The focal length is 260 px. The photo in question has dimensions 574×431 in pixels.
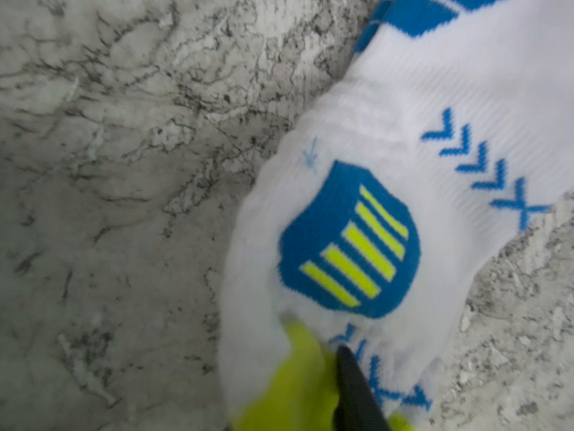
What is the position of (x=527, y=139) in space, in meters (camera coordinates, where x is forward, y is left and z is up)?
(0.107, -0.107, 0.032)

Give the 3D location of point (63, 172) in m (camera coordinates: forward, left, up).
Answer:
(0.099, 0.081, 0.015)

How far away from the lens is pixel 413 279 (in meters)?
0.098

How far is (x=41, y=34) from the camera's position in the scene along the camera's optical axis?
0.325ft

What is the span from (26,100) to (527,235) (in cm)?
21.1

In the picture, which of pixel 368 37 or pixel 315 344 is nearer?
pixel 315 344

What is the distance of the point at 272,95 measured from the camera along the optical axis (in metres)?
0.105

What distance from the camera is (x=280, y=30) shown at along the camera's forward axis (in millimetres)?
105

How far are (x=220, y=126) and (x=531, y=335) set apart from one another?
0.164 meters

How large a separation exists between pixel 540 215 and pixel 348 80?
107 mm

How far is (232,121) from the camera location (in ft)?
0.340

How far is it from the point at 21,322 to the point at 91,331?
0.023 m

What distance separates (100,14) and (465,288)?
0.588 feet

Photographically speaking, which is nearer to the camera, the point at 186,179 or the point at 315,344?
the point at 315,344

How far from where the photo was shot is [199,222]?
103 mm

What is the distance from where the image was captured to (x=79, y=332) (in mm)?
99

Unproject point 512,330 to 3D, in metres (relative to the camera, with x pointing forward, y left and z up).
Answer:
(0.112, -0.104, -0.050)

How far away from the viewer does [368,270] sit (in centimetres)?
8.9

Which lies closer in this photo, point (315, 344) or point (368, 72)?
point (315, 344)

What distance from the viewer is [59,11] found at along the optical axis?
0.100 meters
